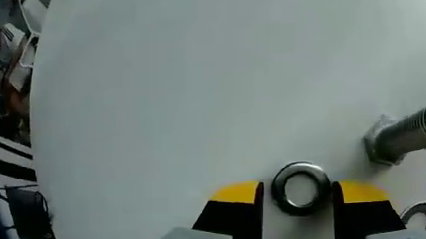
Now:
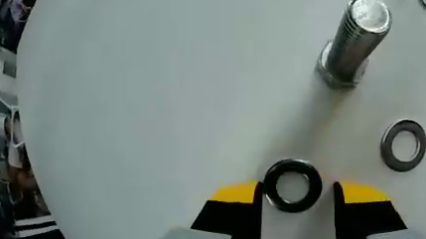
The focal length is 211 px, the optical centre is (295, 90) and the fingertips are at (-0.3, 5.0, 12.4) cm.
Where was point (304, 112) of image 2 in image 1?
[332, 160]
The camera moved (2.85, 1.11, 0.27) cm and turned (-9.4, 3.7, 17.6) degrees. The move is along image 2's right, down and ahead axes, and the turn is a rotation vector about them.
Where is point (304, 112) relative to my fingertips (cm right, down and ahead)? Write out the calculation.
In image 1: (332, 160)
Lens distortion: too large to triangulate
Estimated depth: about 13.3 cm
Right of the camera = (x - centre x) * depth / focal length = (304 - 295) * 13.3 / 211 = 0.6 cm
Down from the camera = (y - centre y) * depth / focal length = (112 - 90) * 13.3 / 211 = 1.4 cm
Offset = (right, down, depth) - fingertips = (0.6, 1.4, 13.3) - (-0.3, 5.0, 12.4) = (0.9, -3.6, 0.9) cm
Between the fingers? no
